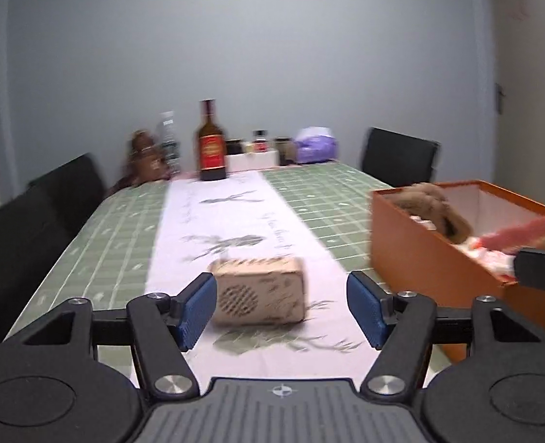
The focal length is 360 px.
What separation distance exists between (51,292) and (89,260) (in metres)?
0.121

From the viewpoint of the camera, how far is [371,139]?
1196 mm

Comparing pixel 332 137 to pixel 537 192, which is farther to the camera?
pixel 537 192

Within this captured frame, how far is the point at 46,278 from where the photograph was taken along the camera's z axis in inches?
20.96

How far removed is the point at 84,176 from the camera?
952 millimetres

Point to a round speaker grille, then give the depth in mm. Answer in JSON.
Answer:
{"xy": [238, 300], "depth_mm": 406}

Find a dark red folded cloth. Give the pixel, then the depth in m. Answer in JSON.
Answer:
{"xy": [532, 231], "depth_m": 0.339}

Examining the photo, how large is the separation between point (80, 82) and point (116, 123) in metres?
0.211

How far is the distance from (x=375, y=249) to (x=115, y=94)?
1.061 meters

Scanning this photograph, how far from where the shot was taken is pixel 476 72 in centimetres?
140.0

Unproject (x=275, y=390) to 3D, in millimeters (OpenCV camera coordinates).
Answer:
(0, 31, 62)

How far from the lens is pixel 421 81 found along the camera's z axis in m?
1.363

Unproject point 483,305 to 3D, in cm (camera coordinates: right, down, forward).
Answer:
(6.0, 2.5, 8.9)

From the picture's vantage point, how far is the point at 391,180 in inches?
40.42

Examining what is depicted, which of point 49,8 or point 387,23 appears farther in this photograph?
point 387,23

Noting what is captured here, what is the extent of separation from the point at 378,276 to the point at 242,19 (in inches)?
41.66

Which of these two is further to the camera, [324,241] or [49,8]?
[49,8]

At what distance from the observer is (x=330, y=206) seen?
0.827 metres

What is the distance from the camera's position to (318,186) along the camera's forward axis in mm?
994
